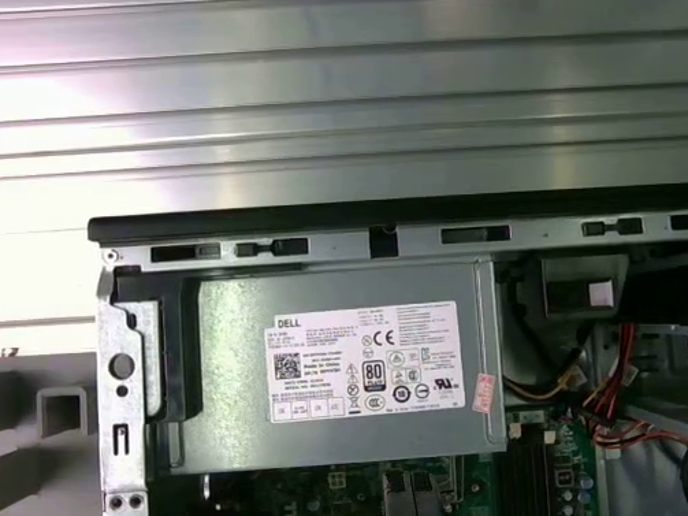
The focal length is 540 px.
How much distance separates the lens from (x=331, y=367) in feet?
0.701

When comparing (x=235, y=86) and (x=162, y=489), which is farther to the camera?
(x=235, y=86)

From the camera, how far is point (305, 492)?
0.341 metres

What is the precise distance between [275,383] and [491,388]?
0.086 meters

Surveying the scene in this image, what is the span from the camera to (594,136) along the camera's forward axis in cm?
38.2

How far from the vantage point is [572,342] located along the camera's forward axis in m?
0.356

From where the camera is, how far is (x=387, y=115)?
0.389 meters

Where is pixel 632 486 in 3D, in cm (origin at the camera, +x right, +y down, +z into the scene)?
(19.7, 15.6, 34.7)

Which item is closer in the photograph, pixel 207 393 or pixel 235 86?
pixel 207 393

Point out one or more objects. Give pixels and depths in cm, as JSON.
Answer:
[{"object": "white sticker", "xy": [365, 366], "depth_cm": 21.3}, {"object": "green motherboard", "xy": [350, 502], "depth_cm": 33.9}, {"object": "grey power-supply box", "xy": [234, 390], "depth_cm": 21.4}, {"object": "ribbed metal desk", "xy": [349, 77], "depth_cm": 39.3}]

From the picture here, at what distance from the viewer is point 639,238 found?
20.7 centimetres

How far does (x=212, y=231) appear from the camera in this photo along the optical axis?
212mm

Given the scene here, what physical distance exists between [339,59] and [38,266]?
0.839ft

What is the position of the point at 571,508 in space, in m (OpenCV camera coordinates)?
(0.145, 0.160, 0.327)

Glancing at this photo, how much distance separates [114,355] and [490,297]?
0.478 feet

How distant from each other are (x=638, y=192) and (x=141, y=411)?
208mm

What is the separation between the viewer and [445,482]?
0.335m

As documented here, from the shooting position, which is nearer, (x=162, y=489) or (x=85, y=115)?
(x=162, y=489)
